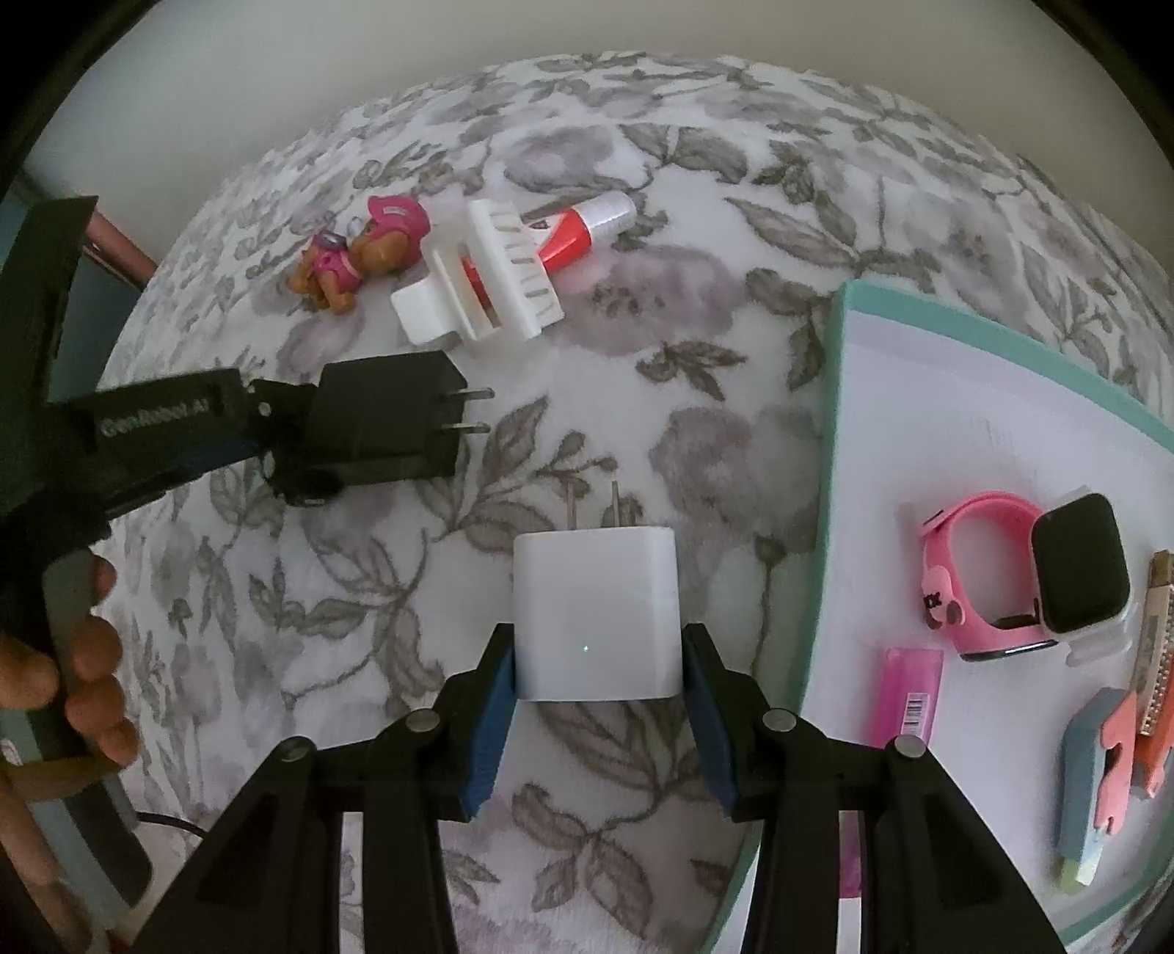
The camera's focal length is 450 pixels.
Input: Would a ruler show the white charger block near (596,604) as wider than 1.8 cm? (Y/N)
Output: Y
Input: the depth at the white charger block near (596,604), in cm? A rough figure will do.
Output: 11
